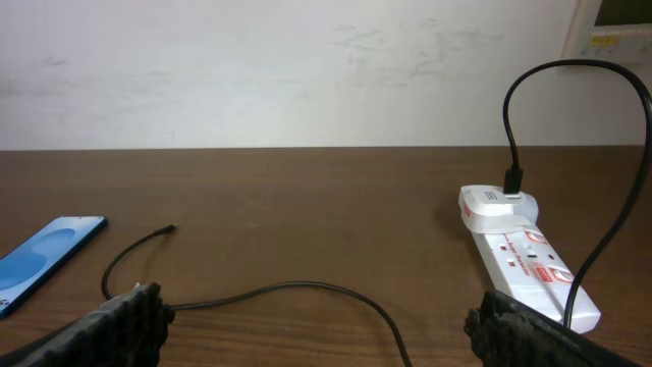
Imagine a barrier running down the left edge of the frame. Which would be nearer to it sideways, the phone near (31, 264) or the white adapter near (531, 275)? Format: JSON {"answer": "the phone"}
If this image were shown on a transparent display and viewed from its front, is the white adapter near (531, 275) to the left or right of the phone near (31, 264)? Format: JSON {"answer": "right"}
